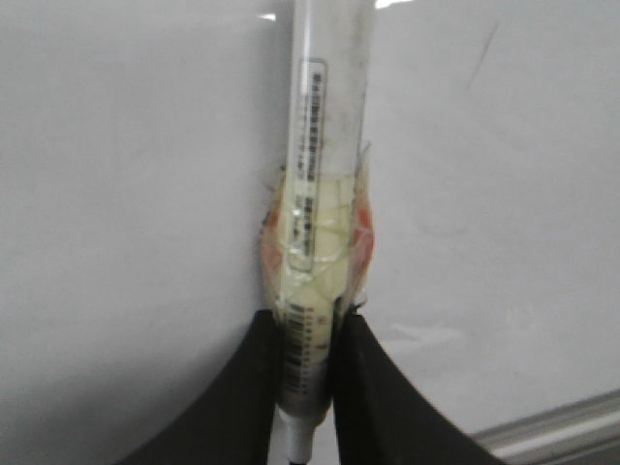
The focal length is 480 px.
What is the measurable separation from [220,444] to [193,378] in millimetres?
81

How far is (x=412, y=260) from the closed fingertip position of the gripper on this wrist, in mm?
43

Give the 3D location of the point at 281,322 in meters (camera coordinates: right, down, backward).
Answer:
(-0.007, 0.024, -0.106)

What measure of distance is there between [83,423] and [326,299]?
88 millimetres

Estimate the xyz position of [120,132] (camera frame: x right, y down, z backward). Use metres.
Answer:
(-0.046, -0.019, -0.115)

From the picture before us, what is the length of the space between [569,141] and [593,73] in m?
0.019

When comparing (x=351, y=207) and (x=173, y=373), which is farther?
(x=173, y=373)

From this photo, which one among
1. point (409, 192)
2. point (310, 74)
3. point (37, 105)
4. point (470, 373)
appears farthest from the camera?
point (470, 373)

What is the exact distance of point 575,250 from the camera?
5.90 inches

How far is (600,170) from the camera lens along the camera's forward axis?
0.464 ft

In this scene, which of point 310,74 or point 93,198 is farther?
point 93,198

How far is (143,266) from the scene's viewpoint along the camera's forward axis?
127 mm

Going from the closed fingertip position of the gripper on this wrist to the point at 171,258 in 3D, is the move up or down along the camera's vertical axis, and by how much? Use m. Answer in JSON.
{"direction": "up", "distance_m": 0.021}

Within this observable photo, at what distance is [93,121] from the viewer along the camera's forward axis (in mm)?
113

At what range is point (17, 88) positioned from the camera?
0.109 m

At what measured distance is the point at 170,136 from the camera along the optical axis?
0.117 m

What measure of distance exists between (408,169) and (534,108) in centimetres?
3.8

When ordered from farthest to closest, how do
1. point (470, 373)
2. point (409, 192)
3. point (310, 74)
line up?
point (470, 373), point (409, 192), point (310, 74)

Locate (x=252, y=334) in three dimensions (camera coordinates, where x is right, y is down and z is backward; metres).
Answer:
(-0.012, 0.025, -0.100)

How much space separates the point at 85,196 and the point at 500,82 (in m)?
0.110

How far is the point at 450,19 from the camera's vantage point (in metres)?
0.119

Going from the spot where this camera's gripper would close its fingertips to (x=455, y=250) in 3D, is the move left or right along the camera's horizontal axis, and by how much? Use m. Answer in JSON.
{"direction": "right", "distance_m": 0.043}

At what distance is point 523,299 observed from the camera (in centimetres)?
15.3

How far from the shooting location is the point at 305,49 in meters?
0.088

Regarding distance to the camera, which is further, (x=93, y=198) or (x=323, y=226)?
(x=93, y=198)

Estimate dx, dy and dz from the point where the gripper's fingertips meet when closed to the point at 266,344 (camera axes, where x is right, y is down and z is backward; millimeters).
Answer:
(-8, -7, 20)

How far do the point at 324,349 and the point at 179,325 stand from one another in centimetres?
4.8
